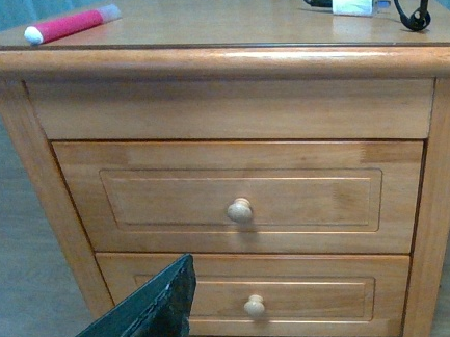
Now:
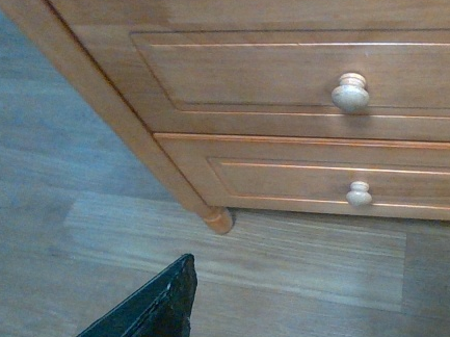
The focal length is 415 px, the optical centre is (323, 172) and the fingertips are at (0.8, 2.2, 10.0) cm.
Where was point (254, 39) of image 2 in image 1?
[179, 175]
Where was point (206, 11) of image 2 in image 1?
[152, 157]
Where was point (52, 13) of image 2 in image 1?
[52, 156]
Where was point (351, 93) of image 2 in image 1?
[239, 208]
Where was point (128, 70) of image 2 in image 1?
[91, 197]
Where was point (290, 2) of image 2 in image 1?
[202, 152]
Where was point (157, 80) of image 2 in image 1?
[110, 205]
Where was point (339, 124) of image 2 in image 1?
[236, 240]
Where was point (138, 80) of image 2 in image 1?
[96, 205]
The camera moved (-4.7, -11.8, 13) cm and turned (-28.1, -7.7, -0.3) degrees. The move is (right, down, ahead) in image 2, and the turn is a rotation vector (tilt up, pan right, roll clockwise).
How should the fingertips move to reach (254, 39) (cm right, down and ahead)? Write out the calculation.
Same point in image 1: (179, 175)
Lens distortion: small
Without the rotation = (179, 175) rotated by (28.1, 7.7, 0.3) degrees = (227, -42)
Disparity in y = -42 - 39 = -81 px
Pixels from centre = -42 - 172 = -214 px
Depth = (focal length * move down - pixels from centre * move ahead) / disparity = (415 * (-11.8) - (-214) * 13) / (-81) = (-4897 - (-2782)) / (-81) = -2115 / (-81) = 26.1 cm
Right of the camera = (x - centre x) * depth / focal length = (254 - 323) * 26.1 / 415 = -4.3 cm
Down from the camera = (y - centre y) * depth / focal length = (39 - 172) * 26.1 / 415 = -8.4 cm
Offset = (right, down, depth) - fingertips = (-4.3, -8.4, 26.1) - (0.8, 2.2, 10.0) = (-5.1, -10.6, 16.1) cm
Between the fingers? no
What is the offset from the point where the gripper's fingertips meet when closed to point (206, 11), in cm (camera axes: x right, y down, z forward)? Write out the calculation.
Same point in image 1: (152, 157)
Lens distortion: small
Without the rotation = (152, 157) rotated by (28.1, 7.7, 0.3) degrees = (195, -64)
Disparity in y = -64 - 11 = -75 px
Pixels from centre = -64 - 172 = -236 px
Depth = (focal length * move down - pixels from centre * move ahead) / disparity = (415 * (-11.8) - (-236) * 13) / (-75) = (-4897 - (-3068)) / (-75) = -1829 / (-75) = 24.4 cm
Right of the camera = (x - centre x) * depth / focal length = (206 - 323) * 24.4 / 415 = -6.9 cm
Down from the camera = (y - centre y) * depth / focal length = (11 - 172) * 24.4 / 415 = -9.5 cm
Offset = (right, down, depth) - fingertips = (-6.9, -9.5, 24.4) - (0.8, 2.2, 10.0) = (-7.7, -11.7, 14.4) cm
Between the fingers? no
